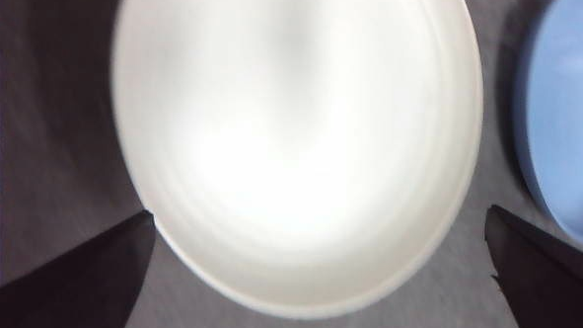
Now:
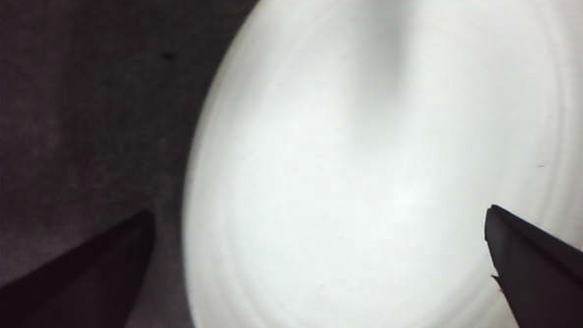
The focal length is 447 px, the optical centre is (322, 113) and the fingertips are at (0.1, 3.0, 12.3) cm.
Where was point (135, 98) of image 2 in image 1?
[80, 16]
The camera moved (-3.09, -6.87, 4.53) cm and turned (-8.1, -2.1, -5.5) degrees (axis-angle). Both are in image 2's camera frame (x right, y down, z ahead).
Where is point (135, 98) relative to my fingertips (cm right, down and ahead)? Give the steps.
In image 1: (80, 16)
Lens distortion: small
Without the rotation = (80, 16) rotated by (8.1, 2.1, 5.5) degrees = (104, -73)
Parallax in y = -73 - 98 = -171 px
Pixels from centre = -73 - 113 = -186 px
Depth = (focal length × move down - pixels from centre × move ahead) / parallax = (447 × (-6.87) - (-186) × 4.53) / (-171) = (-3070.89 - (-842.58)) / (-171) = -2228.31 / (-171) = 13.0 cm
Right of the camera = (x - centre x) × depth / focal length = (135 - 322) × 13.0 / 447 = -5.4 cm
Down from the camera = (y - centre y) × depth / focal length = (98 - 113) × 13.0 / 447 = -0.4 cm
Offset = (right, down, depth) - fingertips = (-5.4, -0.4, 13.0) - (0.1, 3.0, 12.3) = (-5.5, -3.4, 0.7) cm
Would the fingertips close on that exact spot? no
